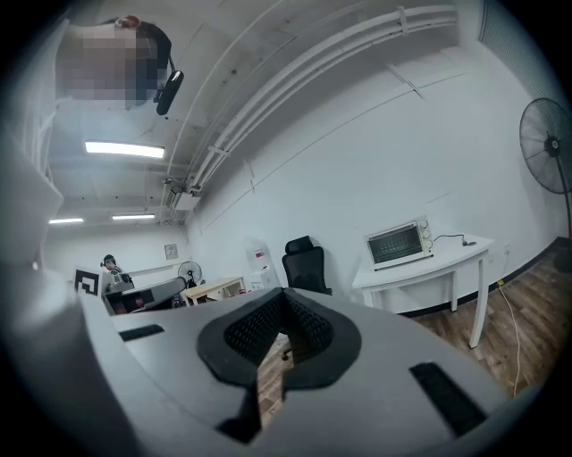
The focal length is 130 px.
Prompt: Can you see the oven? Answer yes or no.
Response: Yes

